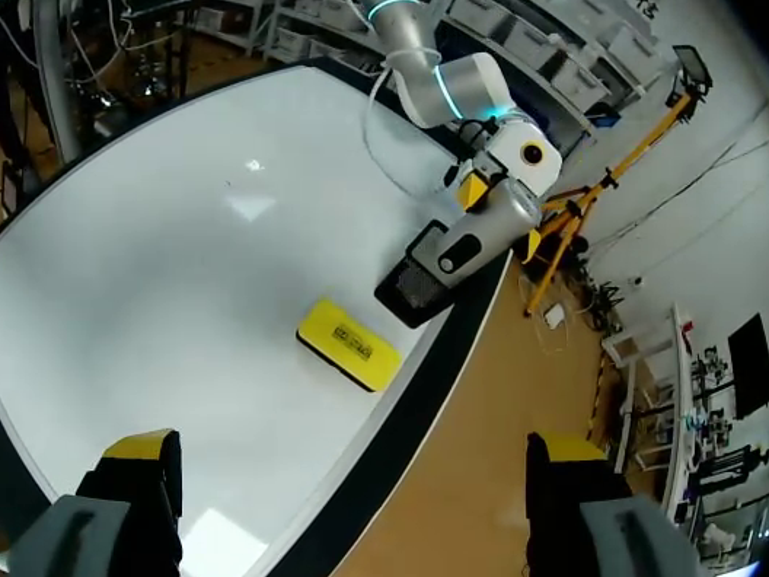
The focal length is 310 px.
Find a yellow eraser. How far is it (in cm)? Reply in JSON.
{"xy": [367, 359], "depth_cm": 31.7}
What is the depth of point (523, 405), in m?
1.359
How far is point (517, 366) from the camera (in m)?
1.446
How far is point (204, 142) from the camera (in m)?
0.396
